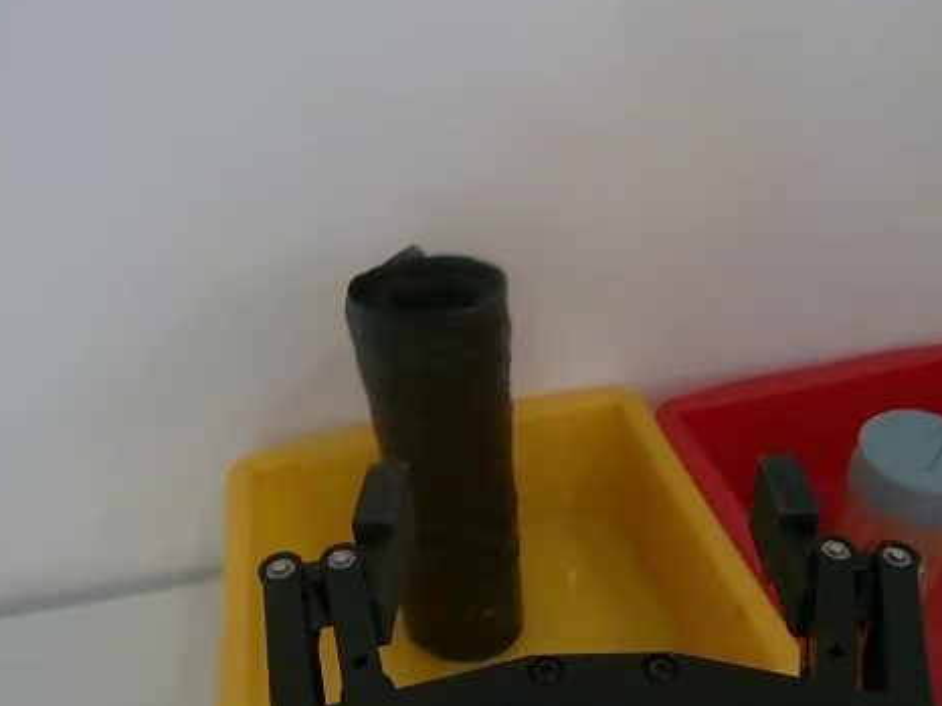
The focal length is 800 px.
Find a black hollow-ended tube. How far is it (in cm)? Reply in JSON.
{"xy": [443, 452], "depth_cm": 26.2}
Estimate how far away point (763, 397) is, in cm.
38.0
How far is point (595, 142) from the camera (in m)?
0.299
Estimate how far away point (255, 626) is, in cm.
27.9
